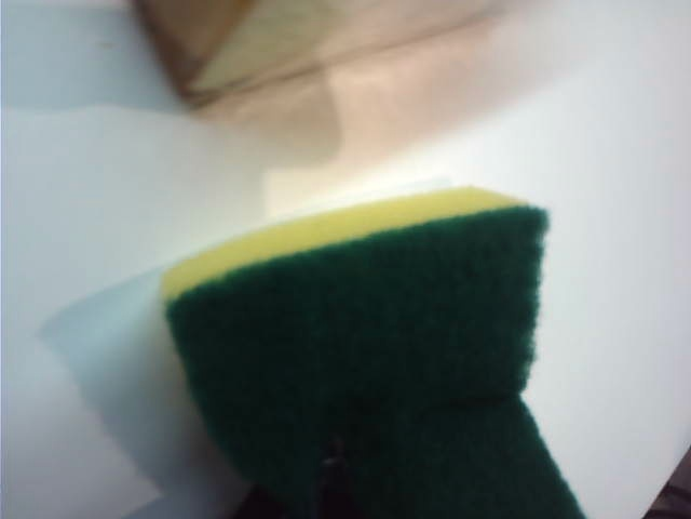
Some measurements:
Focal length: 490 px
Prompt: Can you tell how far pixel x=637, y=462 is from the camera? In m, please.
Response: 0.168 metres.

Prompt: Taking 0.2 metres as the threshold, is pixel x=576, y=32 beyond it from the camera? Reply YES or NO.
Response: NO.

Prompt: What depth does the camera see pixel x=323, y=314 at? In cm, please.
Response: 7.7 centimetres.

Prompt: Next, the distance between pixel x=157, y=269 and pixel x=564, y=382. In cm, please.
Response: 12.1 centimetres.

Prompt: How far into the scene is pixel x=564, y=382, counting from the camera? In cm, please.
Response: 14.9 centimetres.

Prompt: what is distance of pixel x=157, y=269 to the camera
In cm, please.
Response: 9.3 centimetres.

